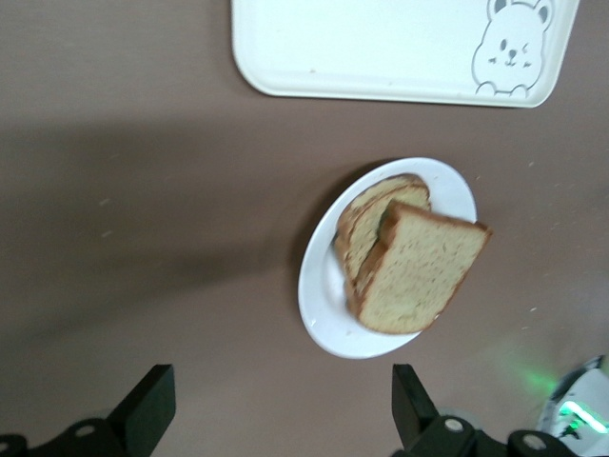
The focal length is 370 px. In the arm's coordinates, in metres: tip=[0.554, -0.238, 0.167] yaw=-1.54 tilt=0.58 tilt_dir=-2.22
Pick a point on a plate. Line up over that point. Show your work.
Plate: pixel (324, 305)
Going straight down, the gripper lands at: (200, 232)
Error right in the image ≈ 0.104 m
Error up in the image ≈ -0.097 m
Image right, in the arm's axes = (cos(yaw), sin(yaw)) = (cos(-1.54), sin(-1.54)) = (0.031, -1.000)
Image up, in the arm's axes = (-sin(yaw), cos(yaw)) = (1.000, 0.031)
Move = error right × image right + error up × image up = 0.104 × (0.031, -1.000) + (-0.097) × (1.000, 0.031) = (-0.094, -0.107) m
New position = tip + move = (0.554, -0.238) + (-0.094, -0.107) = (0.460, -0.345) m
Distance to move = √((-0.094)² + (-0.107)²) = 0.142 m
Already lined up (within 0.02 m)? 0.142 ≥ 0.02, so no
